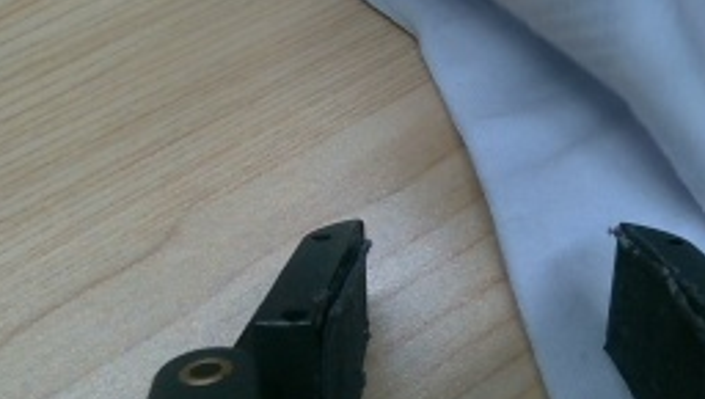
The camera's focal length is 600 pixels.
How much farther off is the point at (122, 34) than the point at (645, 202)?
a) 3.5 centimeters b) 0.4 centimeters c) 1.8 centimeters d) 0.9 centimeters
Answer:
a
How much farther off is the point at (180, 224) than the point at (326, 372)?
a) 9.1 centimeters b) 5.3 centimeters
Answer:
b
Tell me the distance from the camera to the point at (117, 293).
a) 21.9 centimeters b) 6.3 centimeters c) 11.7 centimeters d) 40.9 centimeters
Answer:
c
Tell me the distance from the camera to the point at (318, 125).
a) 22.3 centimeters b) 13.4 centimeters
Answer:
b
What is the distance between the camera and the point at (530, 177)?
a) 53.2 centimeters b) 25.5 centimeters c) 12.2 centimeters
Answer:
c
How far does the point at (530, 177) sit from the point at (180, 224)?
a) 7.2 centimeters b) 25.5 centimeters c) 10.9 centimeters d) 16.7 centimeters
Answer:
a
